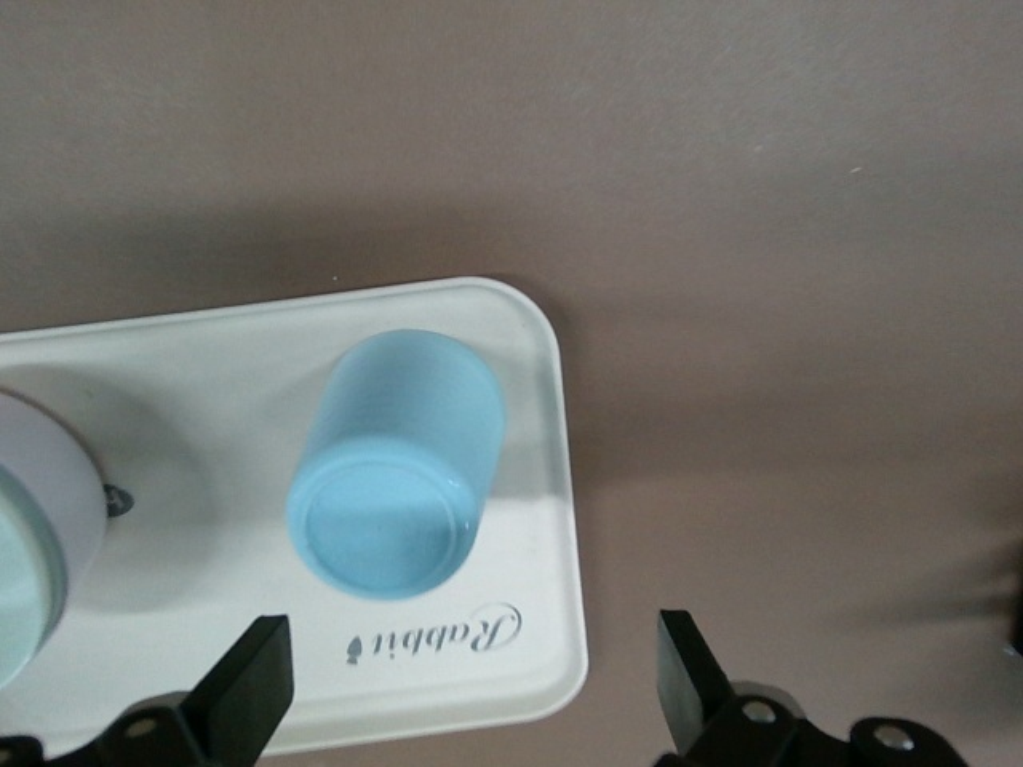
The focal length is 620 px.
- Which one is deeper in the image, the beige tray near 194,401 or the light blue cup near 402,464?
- When the light blue cup near 402,464 and the beige tray near 194,401 are compared by camera distance, the farther is the beige tray.
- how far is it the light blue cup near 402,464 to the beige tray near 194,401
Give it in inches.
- Measured in 3D, the distance from the light blue cup near 402,464 to the beige tray near 194,401 is 4.9 in.
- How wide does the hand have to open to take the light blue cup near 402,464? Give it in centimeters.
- The light blue cup near 402,464 measures 6.0 cm across.
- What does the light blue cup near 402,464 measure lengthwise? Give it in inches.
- Physically, the light blue cup near 402,464 is about 3.9 in in length.
